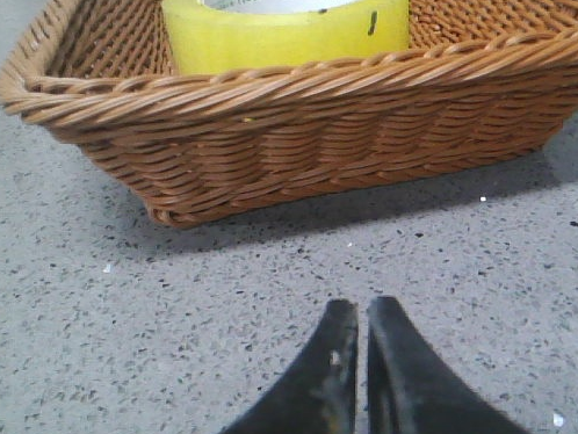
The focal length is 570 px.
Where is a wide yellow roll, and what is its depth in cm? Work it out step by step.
Position in the image: (297, 15)
Endpoints: (167, 29), (407, 4)
Size in pixels = √((407 - 167)² + (29 - 4)²) = 241 px
Real size ≈ 10.3 cm
Distance = focal length · real size / size in pixels = 570 · 10.3 / 241 = 24.4 cm
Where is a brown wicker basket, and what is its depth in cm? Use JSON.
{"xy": [301, 143], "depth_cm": 19.9}
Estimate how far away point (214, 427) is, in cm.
15.1
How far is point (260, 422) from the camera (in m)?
0.068
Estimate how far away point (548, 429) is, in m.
0.148
